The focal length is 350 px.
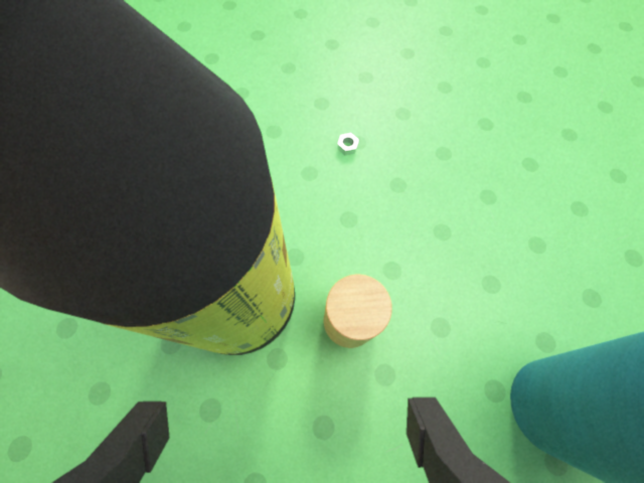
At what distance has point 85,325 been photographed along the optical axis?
0.675 ft

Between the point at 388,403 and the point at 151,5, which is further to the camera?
the point at 151,5

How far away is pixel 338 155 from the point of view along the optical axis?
0.251 metres

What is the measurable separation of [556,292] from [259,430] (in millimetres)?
194

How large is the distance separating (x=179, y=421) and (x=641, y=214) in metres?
0.317

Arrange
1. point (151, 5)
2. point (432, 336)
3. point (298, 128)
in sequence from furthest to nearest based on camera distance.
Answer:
1. point (151, 5)
2. point (298, 128)
3. point (432, 336)

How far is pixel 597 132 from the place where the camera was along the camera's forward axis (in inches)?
10.37

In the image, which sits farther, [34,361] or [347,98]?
[347,98]

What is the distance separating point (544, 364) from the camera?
0.583 feet

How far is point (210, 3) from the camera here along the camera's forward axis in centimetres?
30.3

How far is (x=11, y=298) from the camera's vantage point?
0.210m

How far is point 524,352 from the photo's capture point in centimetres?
20.6

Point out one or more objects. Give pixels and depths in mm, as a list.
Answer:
- cylinder (356, 310): 166 mm
- bottle (134, 182): 56 mm
- cup (587, 408): 133 mm
- nut (350, 140): 252 mm

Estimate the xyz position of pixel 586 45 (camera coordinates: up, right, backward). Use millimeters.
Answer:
(163, 220, -295)

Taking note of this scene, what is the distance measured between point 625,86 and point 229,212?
35.2 cm

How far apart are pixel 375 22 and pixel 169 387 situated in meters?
0.313

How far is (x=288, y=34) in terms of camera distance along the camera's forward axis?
0.292 meters

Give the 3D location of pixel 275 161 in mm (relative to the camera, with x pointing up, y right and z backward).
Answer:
(56, -33, -248)
